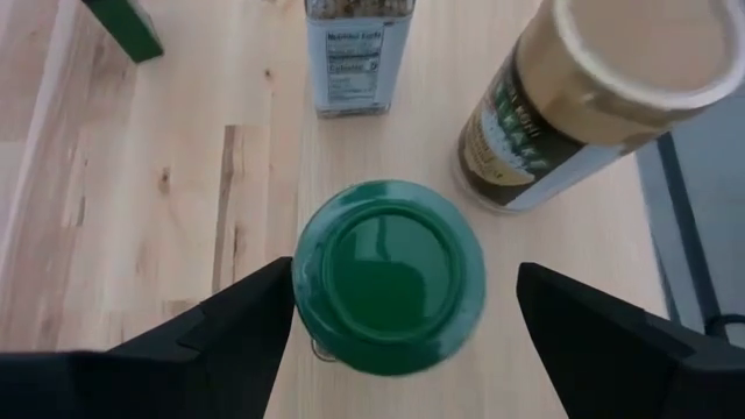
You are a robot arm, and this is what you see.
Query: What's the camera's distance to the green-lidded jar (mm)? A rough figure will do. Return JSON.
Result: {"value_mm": 84}
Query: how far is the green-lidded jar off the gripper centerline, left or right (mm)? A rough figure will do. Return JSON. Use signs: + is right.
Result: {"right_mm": -7}
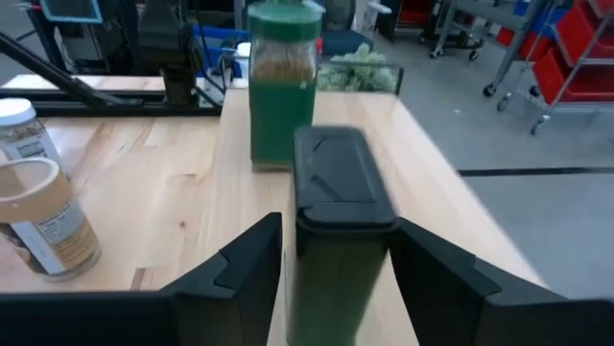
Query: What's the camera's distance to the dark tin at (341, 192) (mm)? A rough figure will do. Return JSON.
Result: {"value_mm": 98}
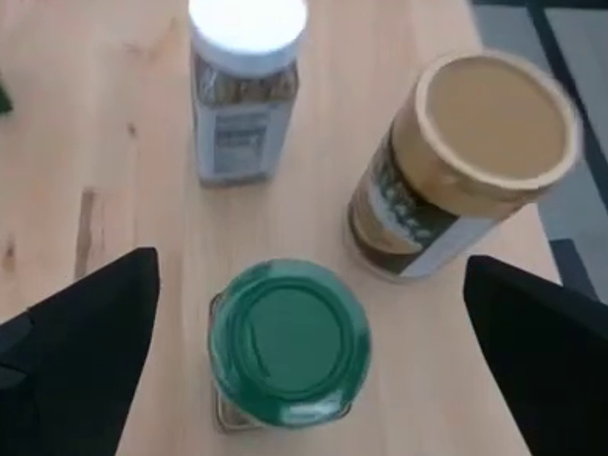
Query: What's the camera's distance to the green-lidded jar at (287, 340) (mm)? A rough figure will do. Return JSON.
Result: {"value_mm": 134}
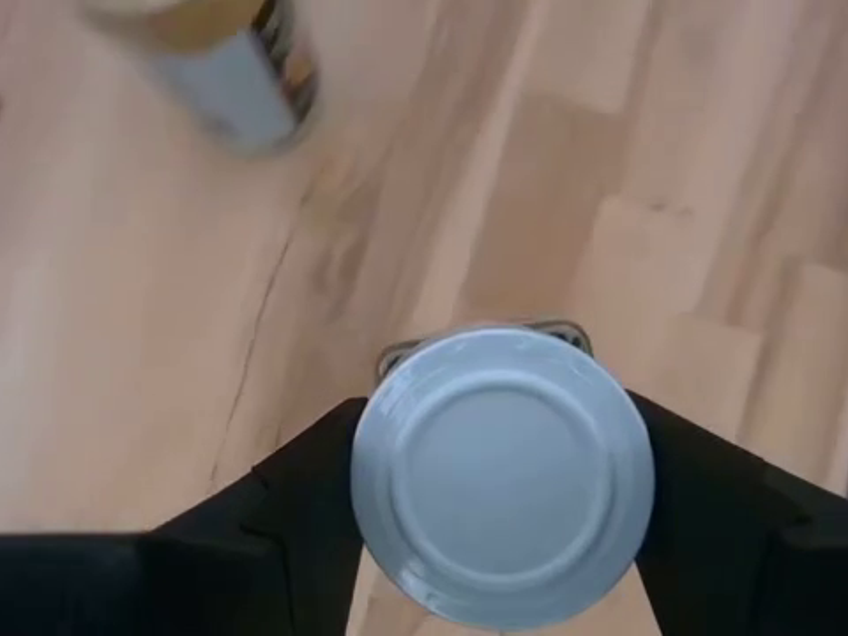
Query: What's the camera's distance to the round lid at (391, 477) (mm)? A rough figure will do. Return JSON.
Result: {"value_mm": 82}
